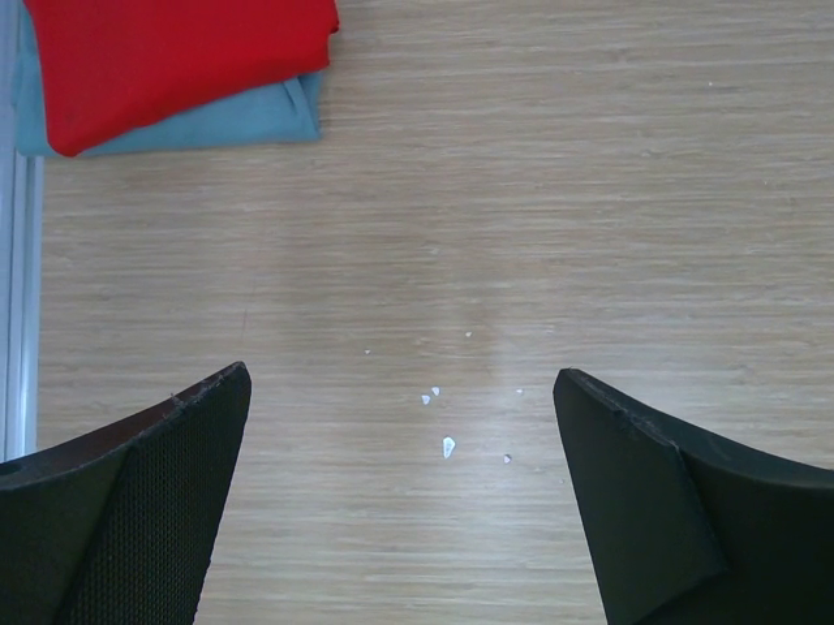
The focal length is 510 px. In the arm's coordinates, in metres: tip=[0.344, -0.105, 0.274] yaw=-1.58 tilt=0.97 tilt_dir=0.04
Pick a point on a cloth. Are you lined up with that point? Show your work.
Cloth: pixel (125, 65)
Going straight down, the gripper lands at: (430, 367)
Error right in the picture ≈ -0.222 m
Error up in the picture ≈ 0.221 m
Picture right, in the arm's axes = (cos(yaw), sin(yaw)) = (cos(-1.58), sin(-1.58)) = (-0.009, -1.000)
Picture up, in the arm's axes = (-sin(yaw), cos(yaw)) = (1.000, -0.009)
Move = error right × picture right + error up × picture up = -0.222 × (-0.009, -1.000) + 0.221 × (1.000, -0.009) = (0.223, 0.220) m
New position = tip + move = (0.344, -0.105) + (0.223, 0.220) = (0.567, 0.115) m
Distance to move = √(0.223² + 0.220²) = 0.313 m
Lined up (within 0.02 m)? 0.313 ≥ 0.02, so no
